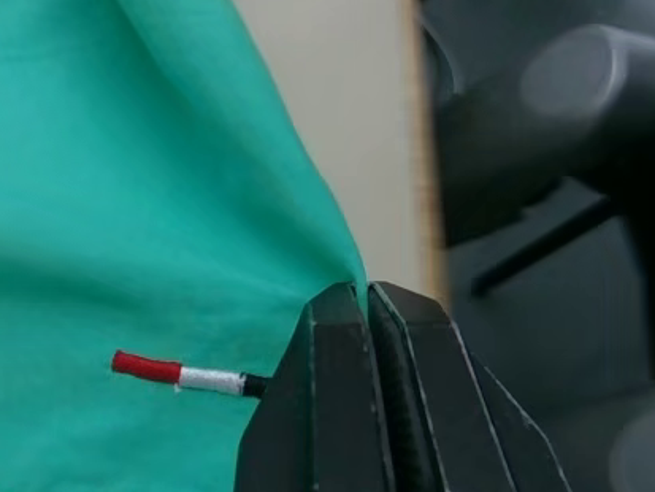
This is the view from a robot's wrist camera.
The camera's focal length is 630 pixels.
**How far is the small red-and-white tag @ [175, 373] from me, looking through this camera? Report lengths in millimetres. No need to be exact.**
The small red-and-white tag @ [175, 373] has a depth from the camera of 102 mm.

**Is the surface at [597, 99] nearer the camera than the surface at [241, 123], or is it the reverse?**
Of the surface at [597, 99] and the surface at [241, 123], the one in front from the camera's view is the surface at [241, 123].

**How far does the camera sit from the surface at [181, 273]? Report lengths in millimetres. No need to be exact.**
The camera is separated from the surface at [181, 273] by 113 mm.

